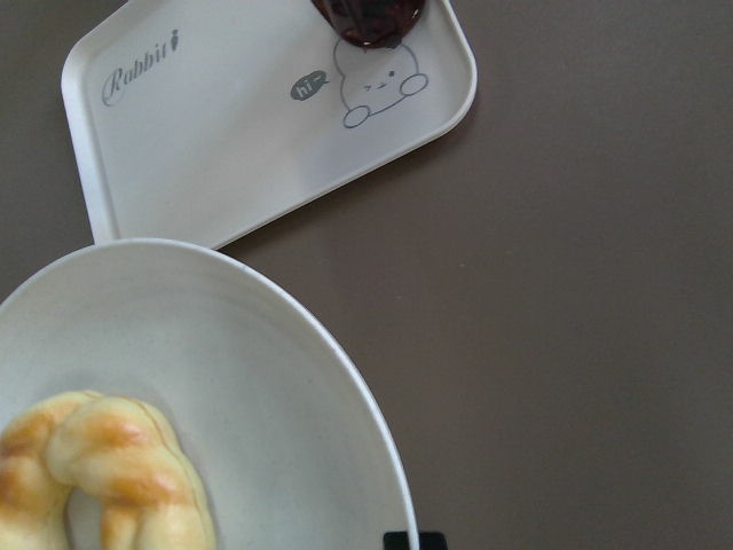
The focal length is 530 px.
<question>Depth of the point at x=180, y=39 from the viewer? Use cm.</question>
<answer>It's 39.2 cm away.</answer>
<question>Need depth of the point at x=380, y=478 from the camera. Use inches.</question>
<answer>The camera is 6.2 in from the point at x=380, y=478.</answer>
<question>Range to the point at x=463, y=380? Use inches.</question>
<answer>Somewhere near 11.2 in.</answer>
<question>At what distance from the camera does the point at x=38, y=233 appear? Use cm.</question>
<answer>It's 43.8 cm away.</answer>
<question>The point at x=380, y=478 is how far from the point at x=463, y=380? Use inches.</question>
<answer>5.4 in</answer>
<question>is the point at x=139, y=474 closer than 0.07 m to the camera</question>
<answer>no</answer>
